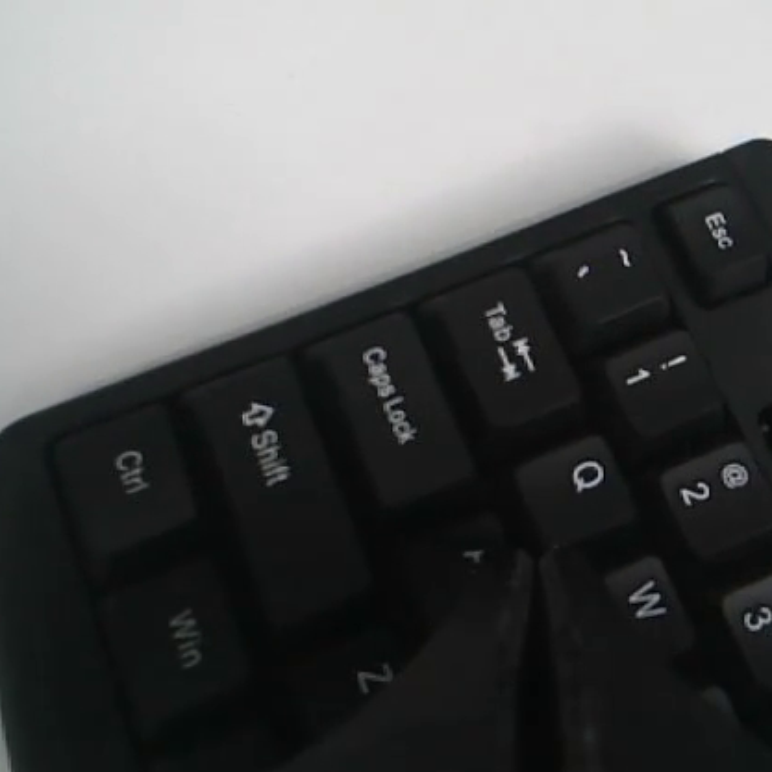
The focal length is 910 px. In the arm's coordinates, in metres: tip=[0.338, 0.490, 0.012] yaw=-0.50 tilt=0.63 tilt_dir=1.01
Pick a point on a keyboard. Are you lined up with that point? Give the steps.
Keyboard: at (661, 380)
Where the gripper would land if it went straight down: (523, 663)
Error right in the picture ≈ 0.019 m
Error up in the picture ≈ 0.041 m
Picture right, in the arm's axes = (cos(yaw), sin(yaw)) = (cos(-0.50), sin(-0.50)) = (0.878, -0.479)
Picture up, in the arm's axes = (-sin(yaw), cos(yaw)) = (0.479, 0.878)
Move = error right · picture right + error up · picture up = 0.019 · (0.878, -0.479) + 0.041 · (0.479, 0.878) = (0.036, 0.027) m
Goal = tip + move = (0.338, 0.490) + (0.036, 0.027) = (0.374, 0.517) m
Length of the move = √(0.036² + 0.027²) = 0.045 m
Lined up (within 0.02 m)? 0.045 ≥ 0.02, so no
